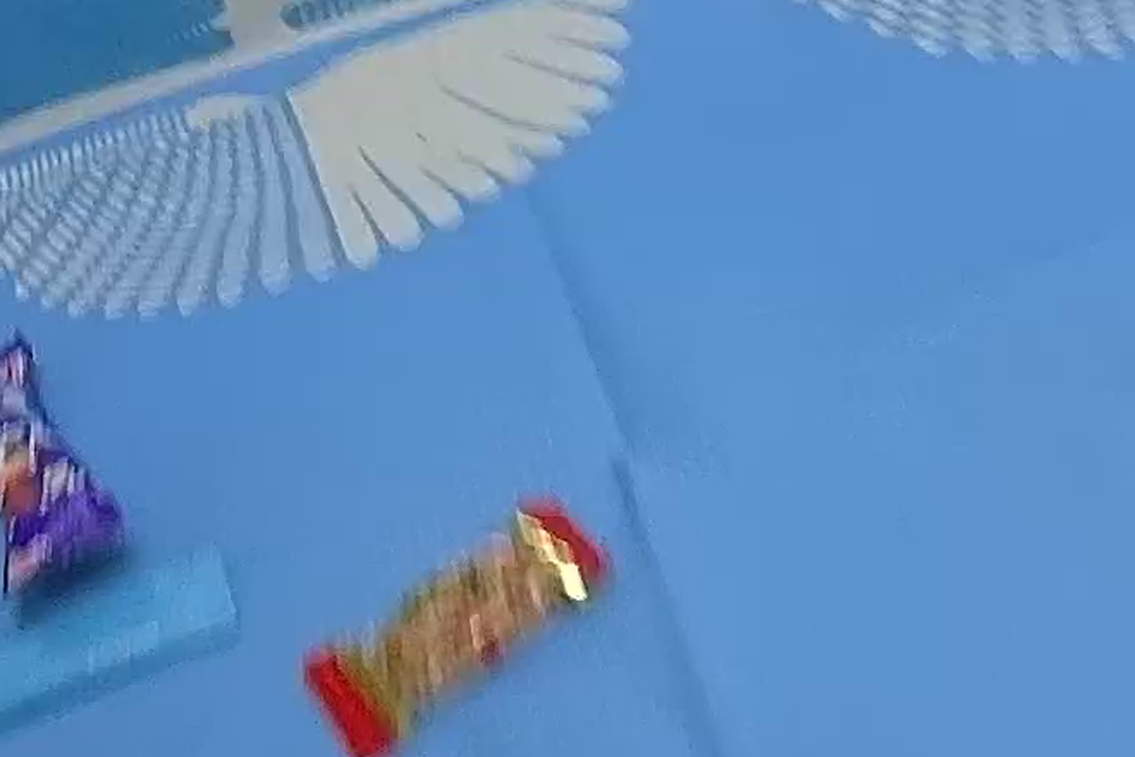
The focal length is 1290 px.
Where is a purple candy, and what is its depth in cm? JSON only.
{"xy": [62, 518], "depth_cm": 29.6}
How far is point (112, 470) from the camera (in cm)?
33.8
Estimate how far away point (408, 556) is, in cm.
30.1
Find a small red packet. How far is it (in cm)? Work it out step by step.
Position in the image: (454, 627)
Edge pixels: (330, 719), (579, 529)
Size in the image = √((579 − 330)² + (719 − 529)²) = 313 px
True size ≈ 7.1 cm
Depth = focal length × true size ÷ size in the image = 1290 × 7.1 ÷ 313 = 29.3 cm
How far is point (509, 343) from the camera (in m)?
0.343
